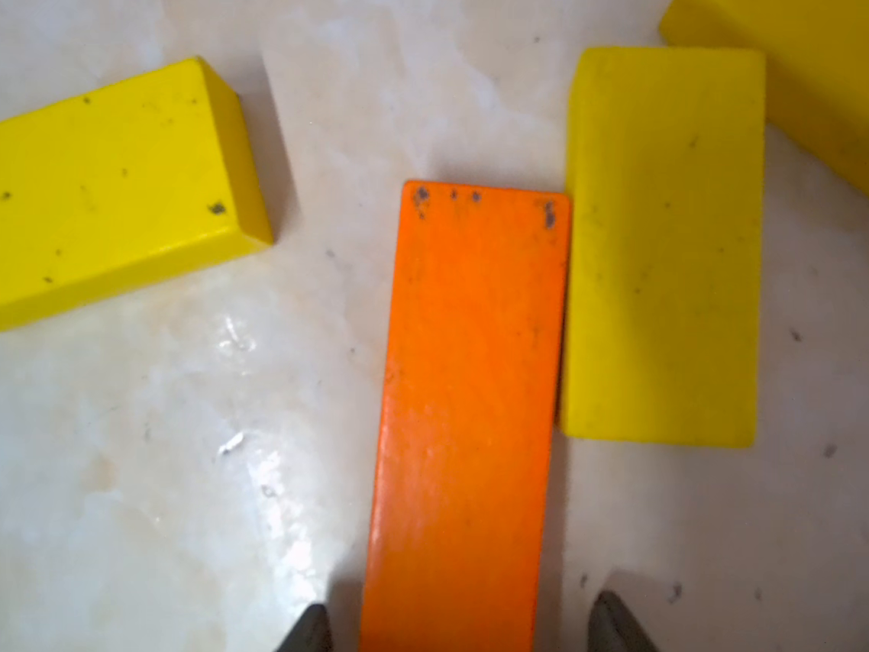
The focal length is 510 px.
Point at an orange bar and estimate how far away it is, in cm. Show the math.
Pixel: (448, 614)
Opposite edges: (376, 468), (547, 483)
Span in the image = √((547 − 376)² + (483 − 468)²) = 172 px
True span ≈ 2.9 cm
Depth = focal length × true span ÷ span in the image = 510 × 2.9 ÷ 172 = 8.6 cm
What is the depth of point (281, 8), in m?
0.106
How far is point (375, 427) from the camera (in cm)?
10.2
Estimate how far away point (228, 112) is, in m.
0.098
